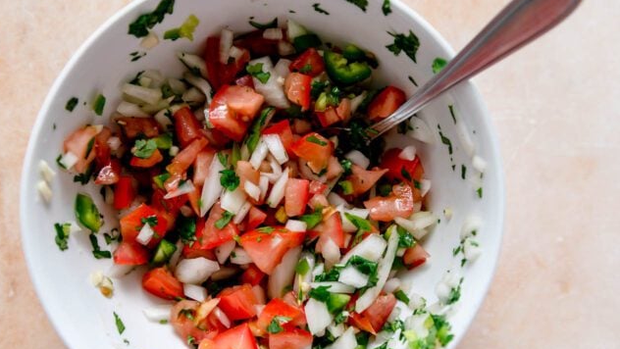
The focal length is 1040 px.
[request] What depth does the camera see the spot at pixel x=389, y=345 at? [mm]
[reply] about 406 mm
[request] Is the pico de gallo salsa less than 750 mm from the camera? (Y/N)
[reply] Y
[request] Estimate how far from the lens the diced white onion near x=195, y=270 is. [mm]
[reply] about 416 mm
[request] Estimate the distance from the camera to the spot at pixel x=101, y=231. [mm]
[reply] about 413 mm
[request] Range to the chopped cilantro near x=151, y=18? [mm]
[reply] about 386 mm
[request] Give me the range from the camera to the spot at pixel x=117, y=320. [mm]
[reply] about 408 mm
